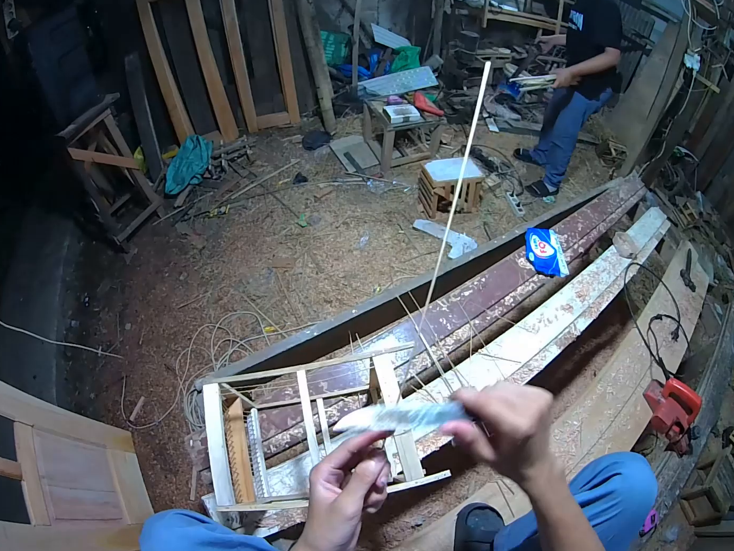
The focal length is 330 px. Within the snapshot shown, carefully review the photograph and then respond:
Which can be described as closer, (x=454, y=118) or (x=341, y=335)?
(x=341, y=335)

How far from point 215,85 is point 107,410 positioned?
2236 mm

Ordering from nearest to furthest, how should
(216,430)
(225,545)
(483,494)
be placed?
(225,545)
(216,430)
(483,494)

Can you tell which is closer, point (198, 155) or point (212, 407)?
point (212, 407)

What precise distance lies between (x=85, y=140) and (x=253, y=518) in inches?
83.24

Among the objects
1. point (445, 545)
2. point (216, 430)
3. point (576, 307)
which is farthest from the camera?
point (576, 307)

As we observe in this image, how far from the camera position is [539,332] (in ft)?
2.46

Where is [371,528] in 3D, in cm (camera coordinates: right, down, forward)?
(1.9, 80.2, 80.5)

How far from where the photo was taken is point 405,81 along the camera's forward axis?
227.3 cm

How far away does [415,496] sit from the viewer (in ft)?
2.75

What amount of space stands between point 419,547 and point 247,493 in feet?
1.23

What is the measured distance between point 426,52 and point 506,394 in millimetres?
3168

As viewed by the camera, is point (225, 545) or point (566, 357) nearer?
point (225, 545)

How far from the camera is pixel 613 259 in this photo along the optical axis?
88.2cm

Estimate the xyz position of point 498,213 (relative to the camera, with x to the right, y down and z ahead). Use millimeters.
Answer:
(757, -365, 1749)

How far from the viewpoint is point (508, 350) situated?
72.4 cm

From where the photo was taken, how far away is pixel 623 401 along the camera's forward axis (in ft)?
2.09

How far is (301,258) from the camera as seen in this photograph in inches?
61.71

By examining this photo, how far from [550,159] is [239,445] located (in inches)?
80.98

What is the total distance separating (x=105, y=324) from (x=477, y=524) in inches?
73.48

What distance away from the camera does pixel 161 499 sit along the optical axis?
0.88m

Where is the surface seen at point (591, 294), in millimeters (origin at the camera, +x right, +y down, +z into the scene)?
(673, 49, 809)

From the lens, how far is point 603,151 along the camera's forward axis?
214.9 cm
